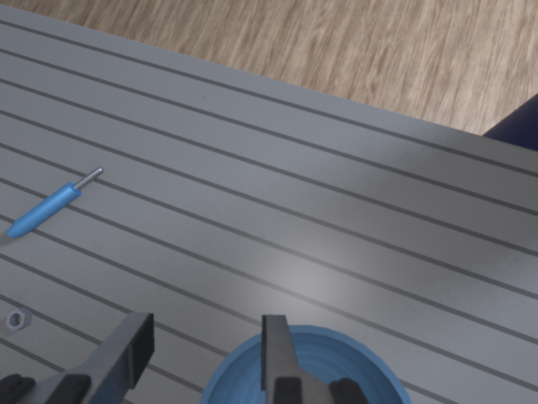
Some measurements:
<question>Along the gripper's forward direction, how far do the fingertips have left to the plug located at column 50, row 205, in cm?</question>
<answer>Estimated 6 cm.</answer>
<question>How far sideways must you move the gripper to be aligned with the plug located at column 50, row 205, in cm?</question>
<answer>Probably 9 cm to the left.</answer>
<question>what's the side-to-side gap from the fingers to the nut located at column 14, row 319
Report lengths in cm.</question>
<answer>Maybe 11 cm to the left.</answer>
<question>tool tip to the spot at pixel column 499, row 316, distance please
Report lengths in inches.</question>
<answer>About 5 in from the spot at pixel column 499, row 316.</answer>
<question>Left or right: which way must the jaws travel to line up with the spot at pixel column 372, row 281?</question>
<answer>It's right for the spot at pixel column 372, row 281.</answer>
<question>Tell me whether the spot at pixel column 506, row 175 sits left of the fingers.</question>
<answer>No.</answer>
